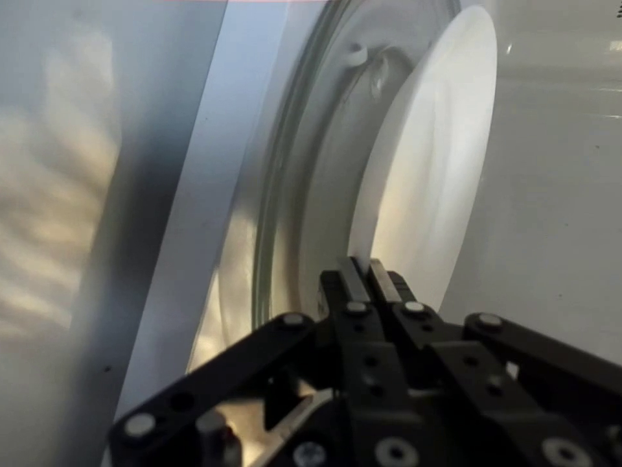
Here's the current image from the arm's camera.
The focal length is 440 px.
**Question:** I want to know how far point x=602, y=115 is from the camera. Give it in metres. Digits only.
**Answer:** 0.345

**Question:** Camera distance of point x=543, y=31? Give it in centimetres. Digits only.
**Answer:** 31.4

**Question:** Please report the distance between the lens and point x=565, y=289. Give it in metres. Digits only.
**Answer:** 0.353

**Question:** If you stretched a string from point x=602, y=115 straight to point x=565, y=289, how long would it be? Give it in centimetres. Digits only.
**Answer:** 13.0

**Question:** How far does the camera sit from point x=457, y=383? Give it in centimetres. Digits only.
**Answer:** 9.3

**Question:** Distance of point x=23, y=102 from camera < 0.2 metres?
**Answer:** yes

